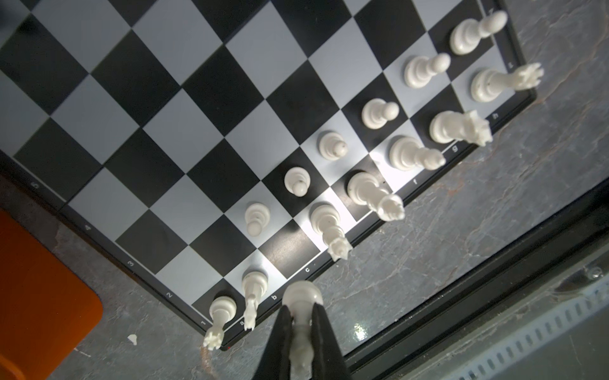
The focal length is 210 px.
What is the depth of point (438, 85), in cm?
12.9
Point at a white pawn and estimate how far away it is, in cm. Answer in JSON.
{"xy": [470, 30], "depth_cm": 11.6}
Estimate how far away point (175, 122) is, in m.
0.120
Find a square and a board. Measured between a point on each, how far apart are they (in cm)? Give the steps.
Square: at (180, 128), depth: about 12.1 cm
Board: at (166, 106), depth: about 11.7 cm
Difference in the image plane: about 1.2 cm
Depth difference = 12.1 - 11.7 = 0.4 cm
Total distance = sqrt(difference in the image plane^2 + depth difference^2) = sqrt(1.2^2 + 0.4^2) = 1.3 cm
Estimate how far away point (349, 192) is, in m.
0.135
